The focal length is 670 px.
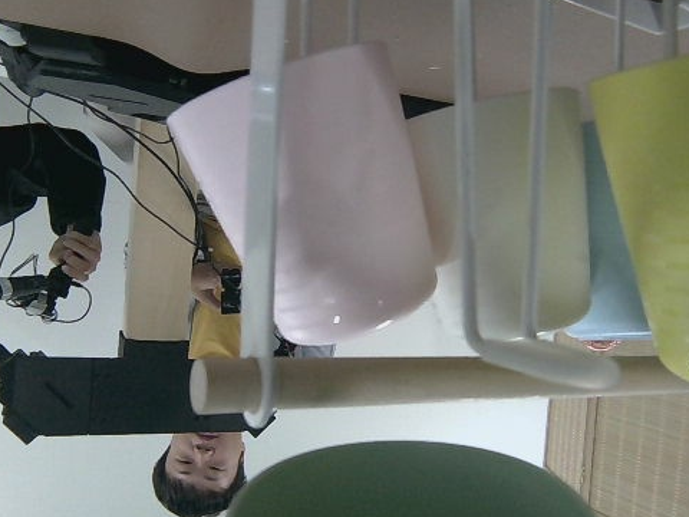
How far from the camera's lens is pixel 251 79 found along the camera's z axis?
0.165m

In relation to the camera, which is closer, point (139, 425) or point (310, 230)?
point (310, 230)

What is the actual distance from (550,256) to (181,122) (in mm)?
127

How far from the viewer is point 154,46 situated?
459 mm

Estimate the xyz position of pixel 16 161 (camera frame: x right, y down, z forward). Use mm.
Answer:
(-676, -200, 1390)

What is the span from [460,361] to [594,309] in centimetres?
8.8

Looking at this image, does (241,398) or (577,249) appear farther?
(577,249)

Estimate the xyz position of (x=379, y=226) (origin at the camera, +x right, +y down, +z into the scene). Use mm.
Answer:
(10, -10, 198)

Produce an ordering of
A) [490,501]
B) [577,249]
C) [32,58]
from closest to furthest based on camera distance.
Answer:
[490,501]
[577,249]
[32,58]

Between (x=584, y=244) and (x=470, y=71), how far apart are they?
112 millimetres

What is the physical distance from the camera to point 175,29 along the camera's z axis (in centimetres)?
42.4

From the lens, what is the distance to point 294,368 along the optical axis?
0.163 m

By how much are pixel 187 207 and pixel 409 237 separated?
92.6 cm

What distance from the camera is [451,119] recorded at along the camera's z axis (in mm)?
218

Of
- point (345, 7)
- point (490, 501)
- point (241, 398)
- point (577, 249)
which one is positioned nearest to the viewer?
point (241, 398)

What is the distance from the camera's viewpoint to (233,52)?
45.9 centimetres

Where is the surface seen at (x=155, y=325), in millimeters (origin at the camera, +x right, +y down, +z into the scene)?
(-303, 107, 1075)

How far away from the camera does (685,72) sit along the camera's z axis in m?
0.144

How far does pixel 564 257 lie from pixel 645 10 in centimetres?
16.4

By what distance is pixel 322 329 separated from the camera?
0.204 m

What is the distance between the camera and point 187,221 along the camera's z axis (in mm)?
1090

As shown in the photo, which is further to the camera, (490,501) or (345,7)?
(345,7)

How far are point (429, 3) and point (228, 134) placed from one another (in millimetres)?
204
